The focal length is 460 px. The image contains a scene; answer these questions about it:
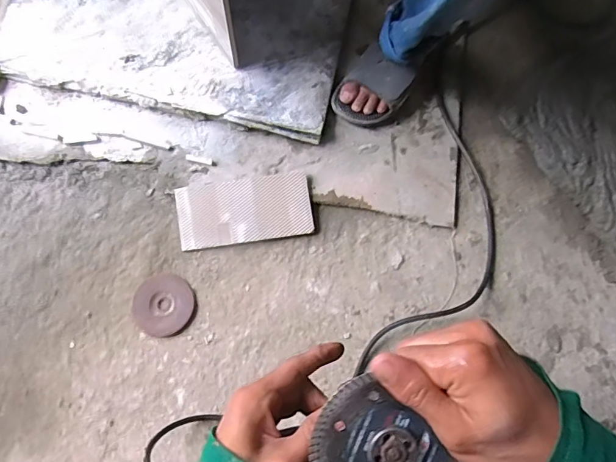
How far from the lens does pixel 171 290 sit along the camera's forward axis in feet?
2.447

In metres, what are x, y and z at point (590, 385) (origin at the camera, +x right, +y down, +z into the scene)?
(0.454, 0.248, 0.735)

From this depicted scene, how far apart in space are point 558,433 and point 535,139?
68.6cm

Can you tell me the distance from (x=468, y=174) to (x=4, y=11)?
90.6cm

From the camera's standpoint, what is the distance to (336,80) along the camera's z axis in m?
0.830

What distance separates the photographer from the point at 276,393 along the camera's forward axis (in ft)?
1.027

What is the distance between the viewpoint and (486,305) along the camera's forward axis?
0.765 meters

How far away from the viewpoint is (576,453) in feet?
0.851

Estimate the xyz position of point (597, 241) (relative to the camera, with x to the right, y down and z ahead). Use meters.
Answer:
(0.497, 0.018, 0.785)

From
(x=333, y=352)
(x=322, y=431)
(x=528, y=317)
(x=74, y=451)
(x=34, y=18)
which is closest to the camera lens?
(x=322, y=431)

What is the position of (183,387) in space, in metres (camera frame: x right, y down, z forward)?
(-0.193, 0.243, 0.708)

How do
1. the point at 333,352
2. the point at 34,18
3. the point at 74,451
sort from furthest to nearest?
the point at 34,18
the point at 74,451
the point at 333,352

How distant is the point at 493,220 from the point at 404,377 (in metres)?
0.609

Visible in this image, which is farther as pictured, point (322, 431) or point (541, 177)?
point (541, 177)

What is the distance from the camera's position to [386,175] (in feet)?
2.638

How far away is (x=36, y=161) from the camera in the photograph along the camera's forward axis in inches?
31.12

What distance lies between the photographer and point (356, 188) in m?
0.795

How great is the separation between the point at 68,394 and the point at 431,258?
619 millimetres

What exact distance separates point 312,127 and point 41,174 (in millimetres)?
476

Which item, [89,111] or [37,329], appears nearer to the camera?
[37,329]

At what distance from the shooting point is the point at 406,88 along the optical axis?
77.9 centimetres

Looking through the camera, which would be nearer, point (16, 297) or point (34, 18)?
point (16, 297)

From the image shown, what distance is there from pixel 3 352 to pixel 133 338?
198mm
